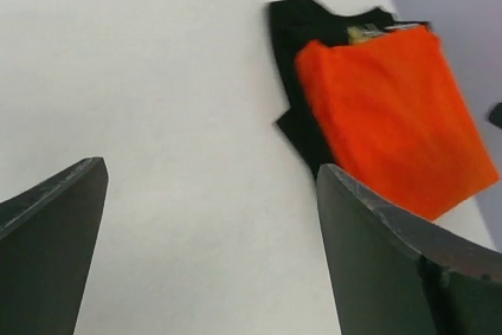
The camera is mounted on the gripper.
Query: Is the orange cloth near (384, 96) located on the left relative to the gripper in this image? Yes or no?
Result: No.
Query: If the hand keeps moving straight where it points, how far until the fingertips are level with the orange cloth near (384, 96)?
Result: 245 millimeters.
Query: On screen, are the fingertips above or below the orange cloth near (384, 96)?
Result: Below.
